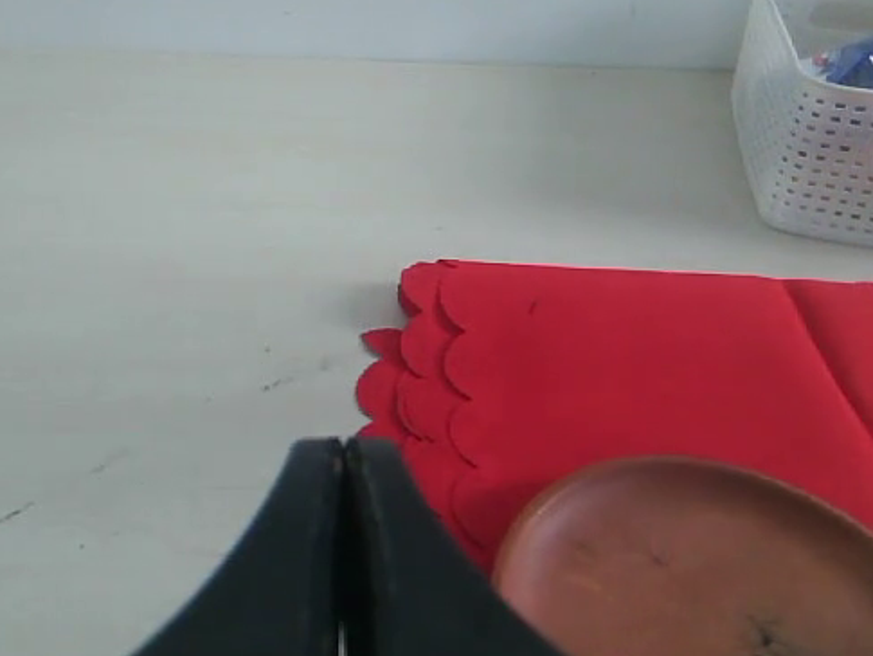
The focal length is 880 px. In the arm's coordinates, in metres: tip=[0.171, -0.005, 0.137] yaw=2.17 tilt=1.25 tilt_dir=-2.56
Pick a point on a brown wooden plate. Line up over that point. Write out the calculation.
Brown wooden plate: pixel (704, 597)
Where the gripper would land: below the image
Error right in the image ≈ 0.120 m
Error up in the image ≈ 0.082 m
Image right, in the arm's axes = (cos(yaw), sin(yaw)) = (cos(2.17), sin(2.17)) = (-0.564, 0.826)
Image up, in the arm's axes = (-sin(yaw), cos(yaw)) = (-0.826, -0.564)
Move = error right * image right + error up * image up = 0.120 * (-0.564, 0.826) + 0.082 * (-0.826, -0.564) = (-0.135, 0.053) m
Goal = tip + move = (0.171, -0.005) + (-0.135, 0.053) = (0.036, 0.048) m
Length of the move = sqrt((-0.135)^2 + 0.053^2) = 0.145 m
Already lined up (within 0.02 m)? 0.145 >= 0.02, so no
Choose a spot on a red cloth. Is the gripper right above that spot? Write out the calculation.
Red cloth: pixel (632, 350)
Where the gripper would land: below the image
Error right in the image ≈ 0.132 m
Error up in the image ≈ 0.204 m
Image right, in the arm's axes = (cos(yaw), sin(yaw)) = (cos(2.17), sin(2.17)) = (-0.564, 0.826)
Image up, in the arm's axes = (-sin(yaw), cos(yaw)) = (-0.826, -0.564)
Move = error right * image right + error up * image up = 0.132 * (-0.564, 0.826) + 0.204 * (-0.826, -0.564) = (-0.243, -0.006) m
Goal = tip + move = (0.171, -0.005) + (-0.243, -0.006) = (-0.072, -0.011) m
Length of the move = sqrt((-0.243)^2 + (-0.006)^2) = 0.243 m
Lined up (within 0.02 m)? 0.243 >= 0.02, so no
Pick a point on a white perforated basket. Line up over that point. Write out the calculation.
White perforated basket: pixel (830, 110)
Where the gripper would land: below the image
Error right in the image ≈ 0.240 m
Error up in the image ≈ 0.311 m
Image right, in the arm's axes = (cos(yaw), sin(yaw)) = (cos(2.17), sin(2.17)) = (-0.564, 0.826)
Image up, in the arm's axes = (-sin(yaw), cos(yaw)) = (-0.826, -0.564)
Move = error right * image right + error up * image up = 0.240 * (-0.564, 0.826) + 0.311 * (-0.826, -0.564) = (-0.392, 0.023) m
Goal = tip + move = (0.171, -0.005) + (-0.392, 0.023) = (-0.221, 0.018) m
Length of the move = sqrt((-0.392)^2 + 0.023^2) = 0.393 m
Already lined up (within 0.02 m)? 0.393 >= 0.02, so no
